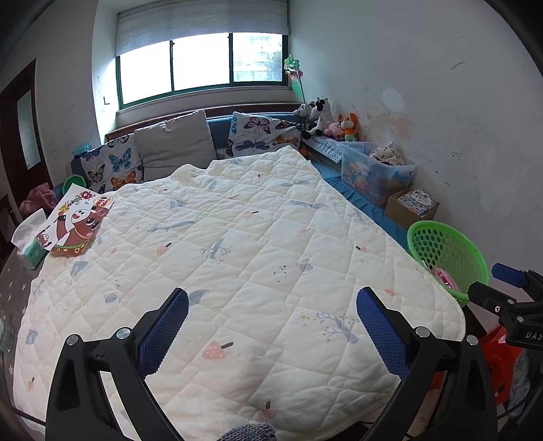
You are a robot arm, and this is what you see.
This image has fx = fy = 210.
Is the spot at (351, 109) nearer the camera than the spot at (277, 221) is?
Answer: no
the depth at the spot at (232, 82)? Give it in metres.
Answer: about 1.989 m
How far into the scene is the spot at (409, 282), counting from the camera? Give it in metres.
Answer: about 0.270 m
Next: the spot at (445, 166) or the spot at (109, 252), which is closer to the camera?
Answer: the spot at (109, 252)
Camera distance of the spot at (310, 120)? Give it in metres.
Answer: about 1.620 m
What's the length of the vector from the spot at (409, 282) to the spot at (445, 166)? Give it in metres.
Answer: about 0.943 m
